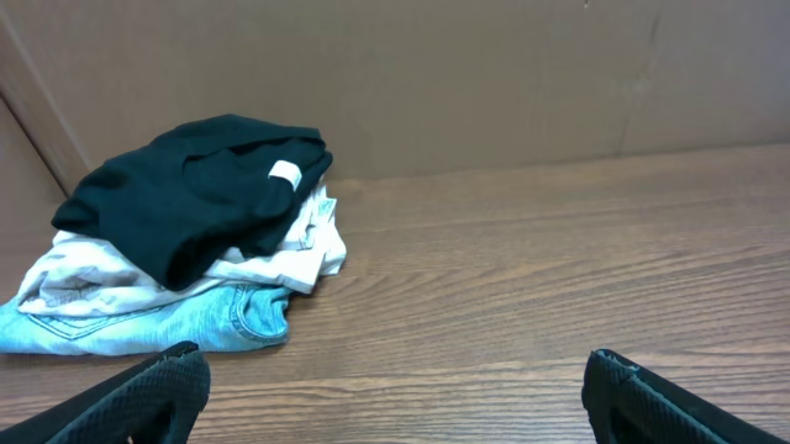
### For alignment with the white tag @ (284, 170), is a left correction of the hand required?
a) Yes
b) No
a)

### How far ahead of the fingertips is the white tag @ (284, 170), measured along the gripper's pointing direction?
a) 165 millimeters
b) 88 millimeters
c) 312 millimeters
c)

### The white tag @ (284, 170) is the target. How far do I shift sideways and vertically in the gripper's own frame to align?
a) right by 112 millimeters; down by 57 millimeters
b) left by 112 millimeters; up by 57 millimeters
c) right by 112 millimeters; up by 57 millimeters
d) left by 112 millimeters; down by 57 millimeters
d)

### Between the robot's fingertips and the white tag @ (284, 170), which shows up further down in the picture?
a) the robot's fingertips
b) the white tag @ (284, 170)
a)

